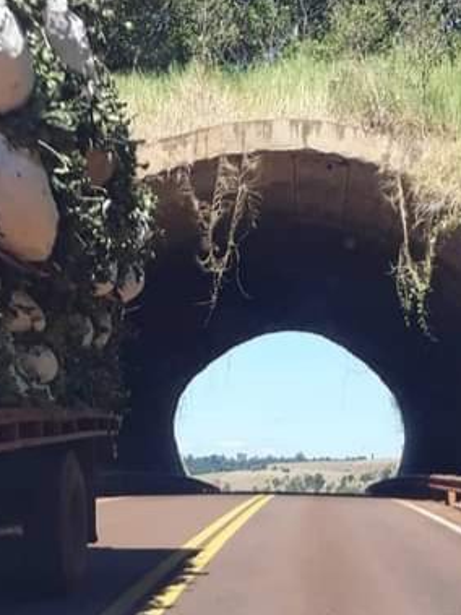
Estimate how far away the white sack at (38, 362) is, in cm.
988.3
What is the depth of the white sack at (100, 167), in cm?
1028.1
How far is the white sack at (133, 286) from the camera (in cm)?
1185.2
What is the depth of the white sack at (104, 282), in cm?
1083.6
